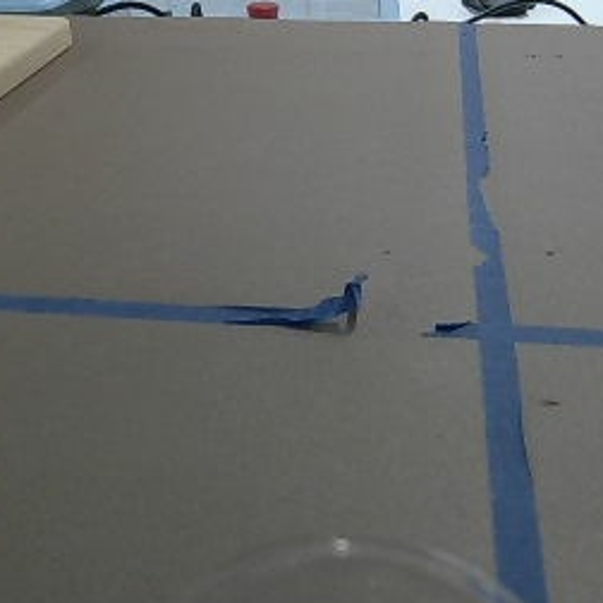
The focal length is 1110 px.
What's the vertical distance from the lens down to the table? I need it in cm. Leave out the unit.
16.5

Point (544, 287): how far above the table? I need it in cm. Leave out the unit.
0.0

